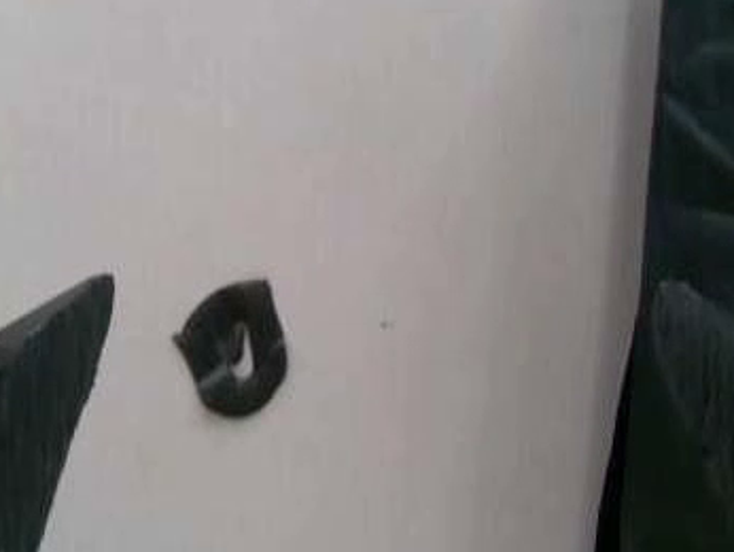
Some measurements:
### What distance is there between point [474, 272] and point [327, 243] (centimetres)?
Approx. 10.6 centimetres.

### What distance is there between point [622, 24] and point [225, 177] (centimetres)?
Approx. 28.2 centimetres.

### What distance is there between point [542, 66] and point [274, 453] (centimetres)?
Approx. 28.6 centimetres.

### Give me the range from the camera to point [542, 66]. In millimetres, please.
Approx. 472 millimetres.

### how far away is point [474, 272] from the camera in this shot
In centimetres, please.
Approx. 49.4 centimetres.

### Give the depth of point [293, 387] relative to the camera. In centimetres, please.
Approx. 52.0 centimetres.

